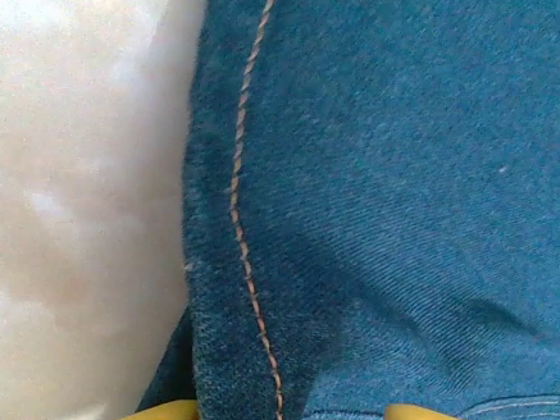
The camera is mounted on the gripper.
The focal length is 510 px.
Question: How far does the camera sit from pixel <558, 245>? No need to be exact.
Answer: 17 cm

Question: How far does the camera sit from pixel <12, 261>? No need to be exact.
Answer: 9 cm

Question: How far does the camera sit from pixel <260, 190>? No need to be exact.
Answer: 11 cm

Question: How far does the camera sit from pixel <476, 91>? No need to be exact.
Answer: 14 cm

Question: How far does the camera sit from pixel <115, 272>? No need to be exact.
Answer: 10 cm

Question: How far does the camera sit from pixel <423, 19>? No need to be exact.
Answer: 12 cm

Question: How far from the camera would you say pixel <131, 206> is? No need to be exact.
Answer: 10 cm

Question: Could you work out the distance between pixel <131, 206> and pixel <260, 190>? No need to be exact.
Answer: 3 cm

